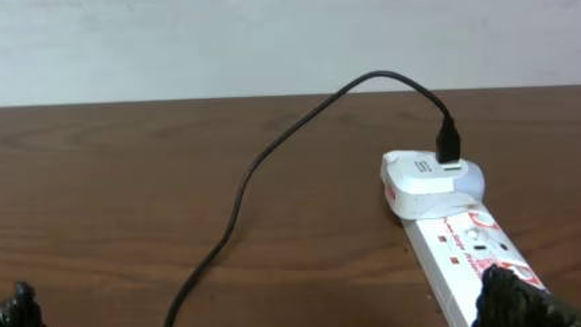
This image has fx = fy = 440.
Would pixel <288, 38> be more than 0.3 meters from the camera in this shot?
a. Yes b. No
a.

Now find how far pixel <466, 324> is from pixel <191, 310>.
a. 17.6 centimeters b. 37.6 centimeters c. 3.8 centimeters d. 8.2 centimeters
a.

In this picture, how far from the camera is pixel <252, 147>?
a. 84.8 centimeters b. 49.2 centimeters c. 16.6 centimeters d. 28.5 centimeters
b.

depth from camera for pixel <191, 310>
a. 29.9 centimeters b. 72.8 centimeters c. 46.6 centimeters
a.

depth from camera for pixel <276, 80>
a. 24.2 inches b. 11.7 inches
a.

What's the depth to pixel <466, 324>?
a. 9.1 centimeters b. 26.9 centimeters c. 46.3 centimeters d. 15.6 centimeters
b.

